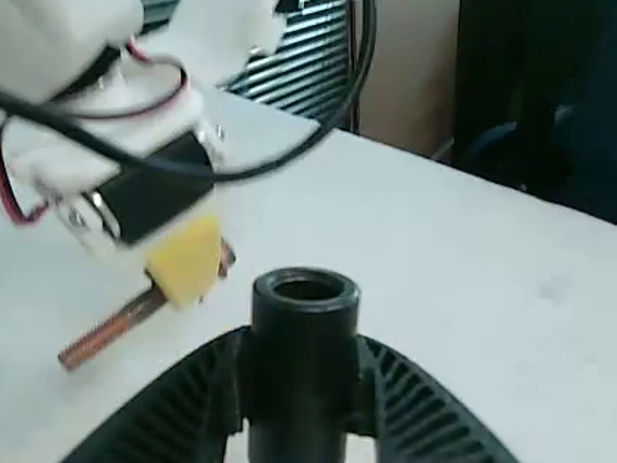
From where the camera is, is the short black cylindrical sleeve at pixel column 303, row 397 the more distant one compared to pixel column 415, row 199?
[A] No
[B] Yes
[A]
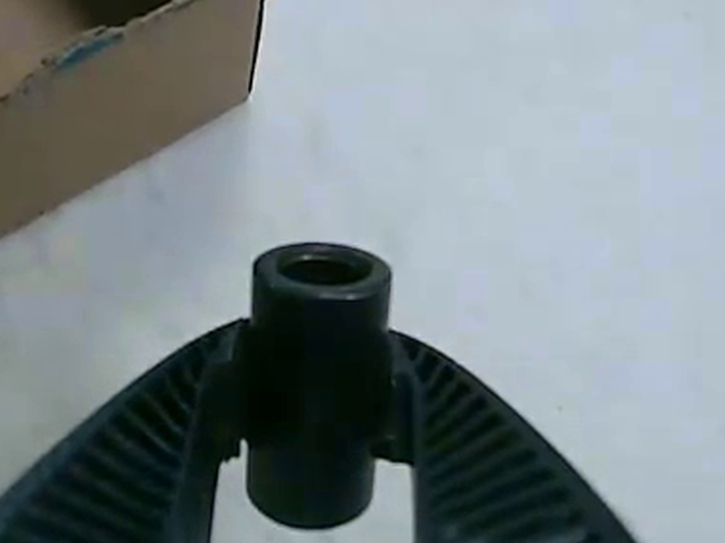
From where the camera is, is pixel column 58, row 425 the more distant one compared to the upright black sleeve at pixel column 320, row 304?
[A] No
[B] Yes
[B]
